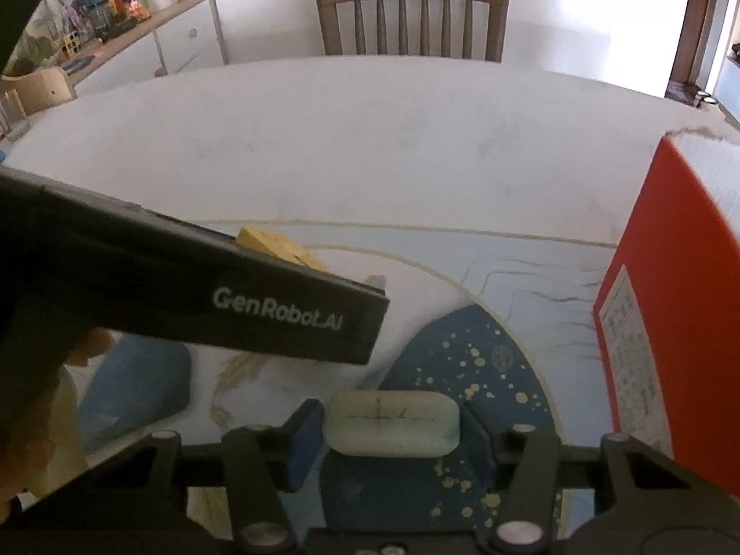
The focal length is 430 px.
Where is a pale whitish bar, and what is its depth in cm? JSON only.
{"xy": [392, 424], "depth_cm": 13.4}
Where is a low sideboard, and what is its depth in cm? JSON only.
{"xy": [131, 34], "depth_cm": 66.2}
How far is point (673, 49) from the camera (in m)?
0.859
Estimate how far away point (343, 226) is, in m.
0.263
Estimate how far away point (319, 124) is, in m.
0.346
